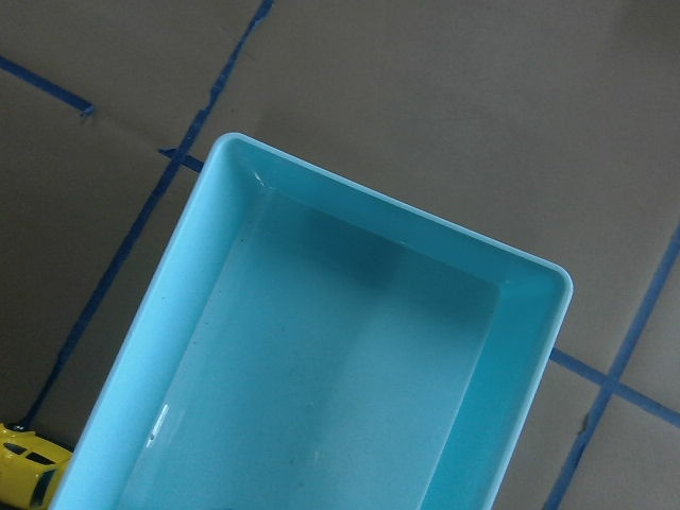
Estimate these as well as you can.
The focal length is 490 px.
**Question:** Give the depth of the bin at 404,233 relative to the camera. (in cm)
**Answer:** 38.0

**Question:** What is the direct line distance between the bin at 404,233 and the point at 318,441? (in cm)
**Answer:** 18.2

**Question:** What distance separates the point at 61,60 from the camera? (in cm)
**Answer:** 44.4

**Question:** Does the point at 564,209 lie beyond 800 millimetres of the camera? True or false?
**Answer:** False.

